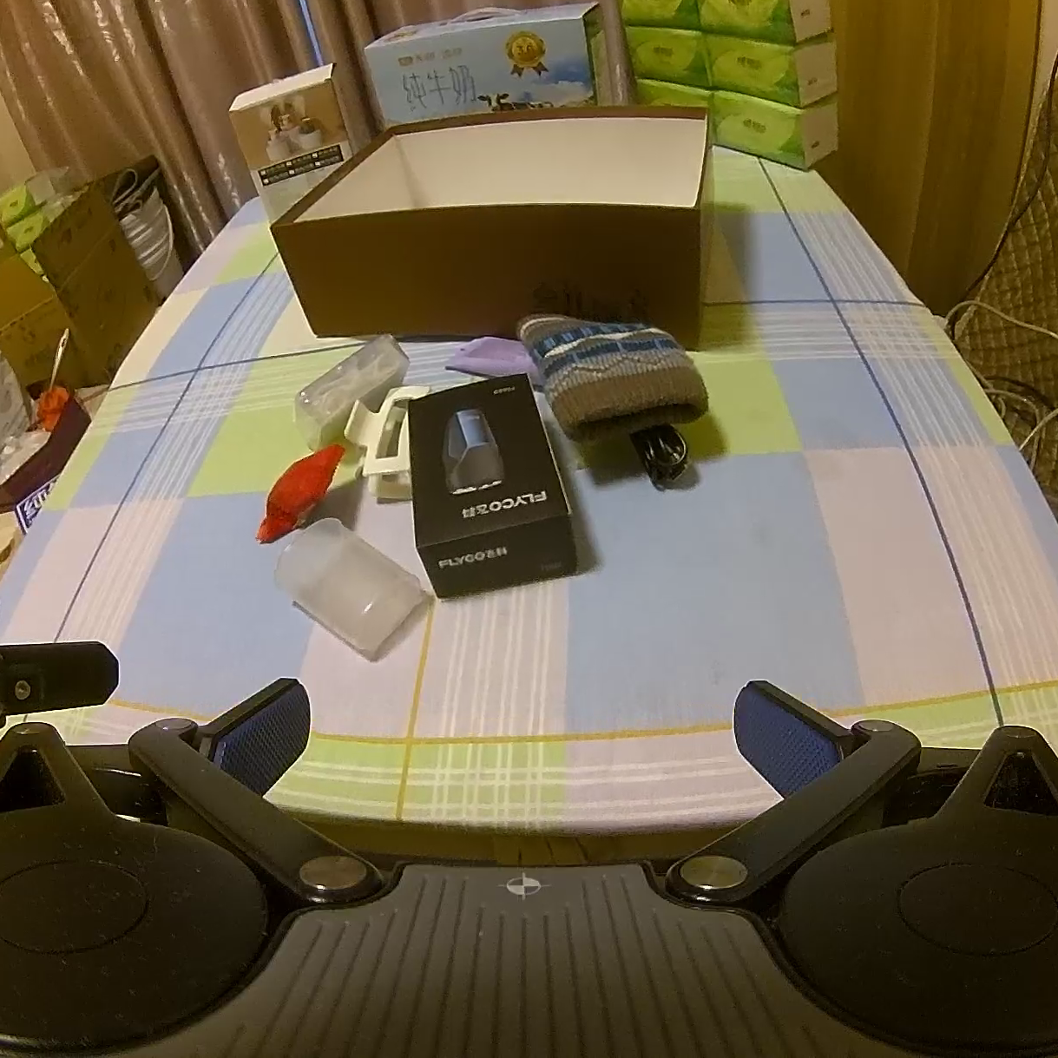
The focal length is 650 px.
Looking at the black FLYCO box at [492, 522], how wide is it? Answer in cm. 8 cm
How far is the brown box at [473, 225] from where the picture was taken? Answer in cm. 42 cm
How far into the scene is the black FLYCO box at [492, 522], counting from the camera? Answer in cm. 33 cm
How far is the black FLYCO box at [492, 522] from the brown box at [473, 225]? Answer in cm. 23 cm
